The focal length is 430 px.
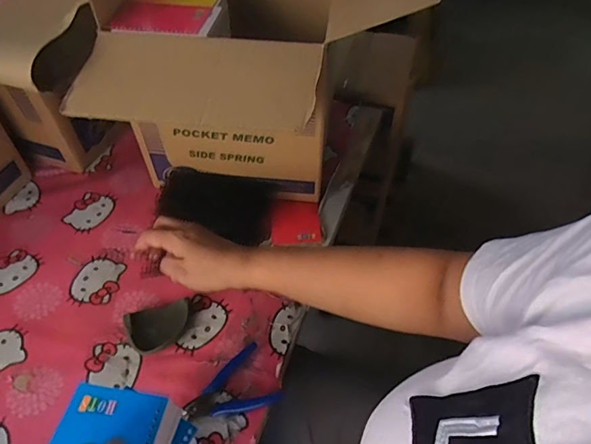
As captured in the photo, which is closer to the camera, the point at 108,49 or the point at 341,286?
the point at 341,286

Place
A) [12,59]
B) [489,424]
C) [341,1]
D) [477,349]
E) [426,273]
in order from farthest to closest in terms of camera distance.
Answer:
[341,1], [12,59], [426,273], [477,349], [489,424]

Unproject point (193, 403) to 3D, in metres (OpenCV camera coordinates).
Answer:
(-0.128, 0.226, 0.540)

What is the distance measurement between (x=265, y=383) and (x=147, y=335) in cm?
17.5

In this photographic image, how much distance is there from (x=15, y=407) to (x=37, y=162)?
1.472ft

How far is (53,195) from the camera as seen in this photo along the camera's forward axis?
0.772 m

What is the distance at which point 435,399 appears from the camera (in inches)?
10.43

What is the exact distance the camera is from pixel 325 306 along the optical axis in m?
0.466

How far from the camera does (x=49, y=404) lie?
54.6cm

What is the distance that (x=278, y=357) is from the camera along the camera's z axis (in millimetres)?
582

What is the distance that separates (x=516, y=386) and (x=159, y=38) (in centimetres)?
53.6

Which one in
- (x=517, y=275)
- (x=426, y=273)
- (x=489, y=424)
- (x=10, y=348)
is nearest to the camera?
(x=489, y=424)

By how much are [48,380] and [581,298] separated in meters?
0.604

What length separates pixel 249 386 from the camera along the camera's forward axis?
559 mm

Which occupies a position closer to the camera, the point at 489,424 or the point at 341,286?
the point at 489,424

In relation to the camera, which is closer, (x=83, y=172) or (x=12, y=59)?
(x=12, y=59)

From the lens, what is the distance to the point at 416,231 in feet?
5.398

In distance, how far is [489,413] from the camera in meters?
0.229

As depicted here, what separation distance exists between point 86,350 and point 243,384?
0.725 feet

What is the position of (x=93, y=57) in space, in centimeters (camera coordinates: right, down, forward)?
(-25.2, -20.6, 53.9)

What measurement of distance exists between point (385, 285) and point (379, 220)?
0.881 metres

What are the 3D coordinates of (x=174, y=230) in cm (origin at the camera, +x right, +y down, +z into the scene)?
(-13.2, 0.9, 47.1)

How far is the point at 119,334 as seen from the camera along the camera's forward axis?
603 mm
